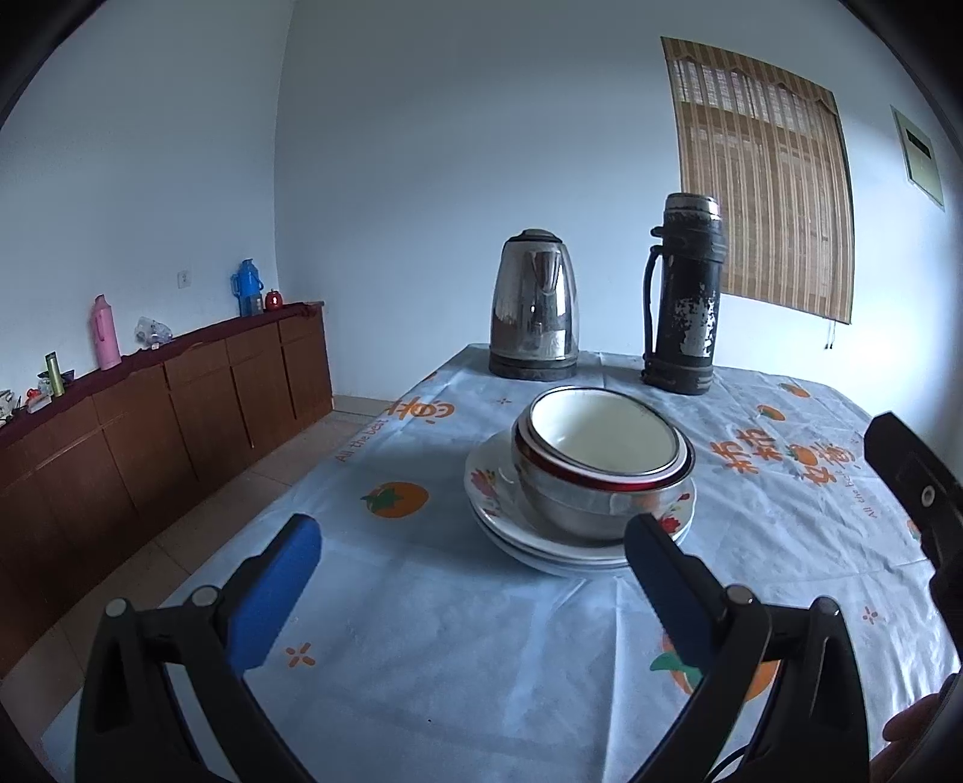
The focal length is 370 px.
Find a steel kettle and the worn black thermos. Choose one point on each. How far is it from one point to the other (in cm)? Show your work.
Steel kettle: pixel (535, 308), depth ≈ 57.1 cm
Worn black thermos: pixel (684, 295), depth ≈ 48.8 cm
Difference across the image ≈ 23.0 cm
Depth difference = 57.1 - 48.8 = 8.3 cm
Straight-line distance = sqrt(difference across the image^2 + depth difference^2) = sqrt(23.0^2 + 8.3^2) = 24.5 cm
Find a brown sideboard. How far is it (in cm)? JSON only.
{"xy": [180, 409], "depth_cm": 134.5}
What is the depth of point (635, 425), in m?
0.256
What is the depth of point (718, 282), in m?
0.470
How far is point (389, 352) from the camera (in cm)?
223.3
